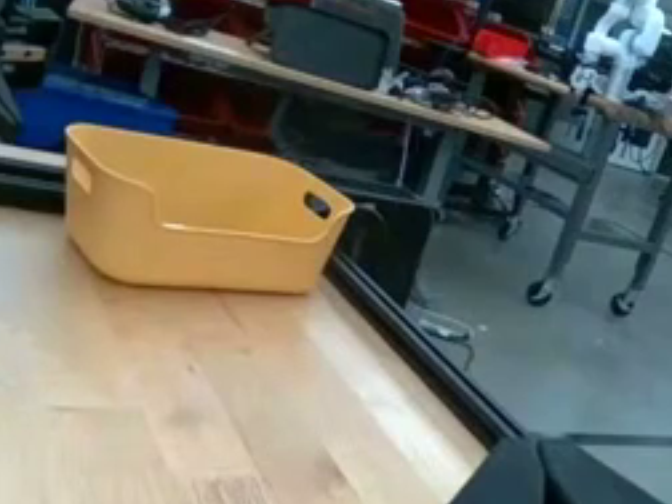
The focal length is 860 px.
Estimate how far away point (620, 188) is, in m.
5.245
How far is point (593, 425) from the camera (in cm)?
295.3
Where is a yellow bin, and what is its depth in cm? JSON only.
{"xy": [190, 198], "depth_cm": 73.1}
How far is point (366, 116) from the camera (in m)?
3.445
